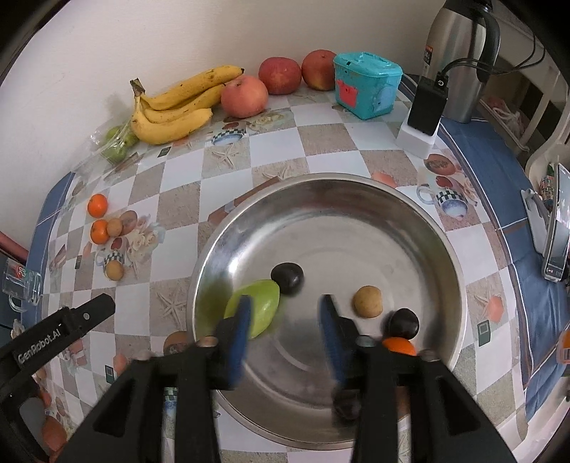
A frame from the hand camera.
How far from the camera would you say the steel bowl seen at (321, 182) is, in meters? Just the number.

0.192

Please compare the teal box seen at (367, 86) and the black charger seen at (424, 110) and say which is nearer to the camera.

black charger

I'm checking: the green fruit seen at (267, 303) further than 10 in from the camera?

no

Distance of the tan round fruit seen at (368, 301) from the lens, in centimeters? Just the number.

15.8

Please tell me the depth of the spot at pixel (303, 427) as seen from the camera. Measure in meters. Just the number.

0.127

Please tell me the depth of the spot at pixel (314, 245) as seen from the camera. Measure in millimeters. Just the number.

203

